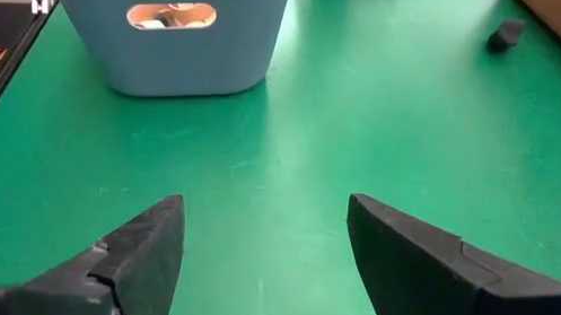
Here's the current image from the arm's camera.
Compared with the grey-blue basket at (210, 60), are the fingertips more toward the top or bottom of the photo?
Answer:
bottom
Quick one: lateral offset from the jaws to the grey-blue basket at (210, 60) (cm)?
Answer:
2.5 cm left
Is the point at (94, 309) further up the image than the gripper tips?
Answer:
no
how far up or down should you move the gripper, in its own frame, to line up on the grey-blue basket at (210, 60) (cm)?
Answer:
2.3 cm up
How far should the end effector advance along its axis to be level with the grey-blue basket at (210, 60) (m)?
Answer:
0.201 m
